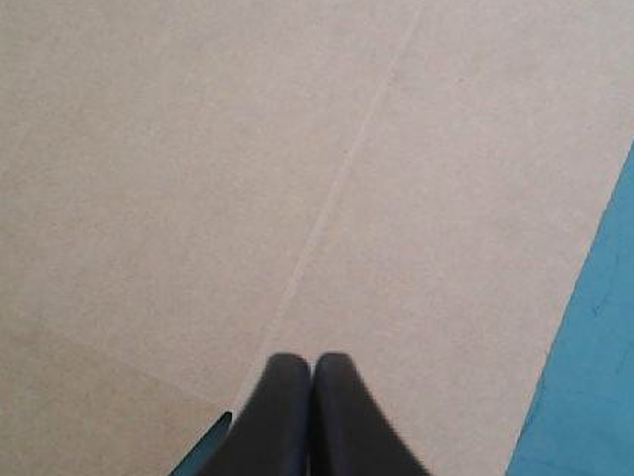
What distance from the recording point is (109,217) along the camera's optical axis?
0.939 feet

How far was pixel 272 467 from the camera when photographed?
3.37 inches

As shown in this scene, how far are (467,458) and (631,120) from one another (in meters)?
0.15

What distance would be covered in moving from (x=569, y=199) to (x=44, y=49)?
21.7 cm

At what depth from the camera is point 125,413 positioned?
0.28 metres

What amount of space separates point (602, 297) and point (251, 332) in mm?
137

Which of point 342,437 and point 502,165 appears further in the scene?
point 502,165

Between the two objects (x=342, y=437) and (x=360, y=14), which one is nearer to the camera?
(x=342, y=437)

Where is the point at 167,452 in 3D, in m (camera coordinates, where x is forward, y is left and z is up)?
(0.275, 0.054, -0.078)

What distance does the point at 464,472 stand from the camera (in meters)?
0.28

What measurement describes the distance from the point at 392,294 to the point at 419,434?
52 mm

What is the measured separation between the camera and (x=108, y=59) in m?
0.30

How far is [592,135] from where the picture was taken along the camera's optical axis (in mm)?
304

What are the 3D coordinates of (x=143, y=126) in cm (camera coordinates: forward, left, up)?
(29.3, 6.8, 4.4)

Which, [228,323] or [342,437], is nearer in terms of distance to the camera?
[342,437]

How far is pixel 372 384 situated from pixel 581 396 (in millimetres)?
80

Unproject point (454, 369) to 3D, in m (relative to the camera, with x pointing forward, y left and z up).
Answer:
(0.287, -0.052, -0.050)

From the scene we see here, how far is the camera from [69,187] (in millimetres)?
287

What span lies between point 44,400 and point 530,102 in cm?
22.0

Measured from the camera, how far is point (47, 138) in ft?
0.95

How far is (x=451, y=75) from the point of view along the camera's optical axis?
30.5 centimetres
